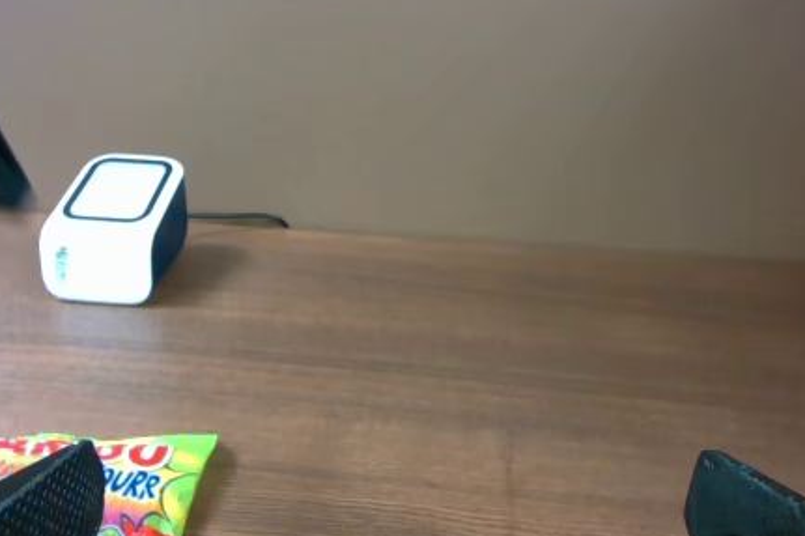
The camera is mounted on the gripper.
Q1. Horizontal alignment with the small white box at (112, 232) requires moving which way, left or right?
A1. left

Q2. What's the approach distance from the fingertips to the small white box (mm)? Digits only.
A2. 360

